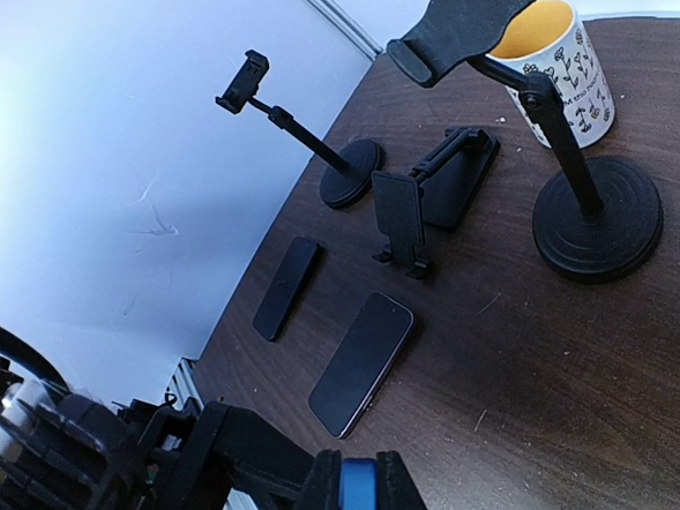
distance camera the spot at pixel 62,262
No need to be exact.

541 mm

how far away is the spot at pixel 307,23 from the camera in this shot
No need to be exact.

661 mm

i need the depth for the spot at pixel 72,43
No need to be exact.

458 mm

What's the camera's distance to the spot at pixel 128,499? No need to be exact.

94 mm

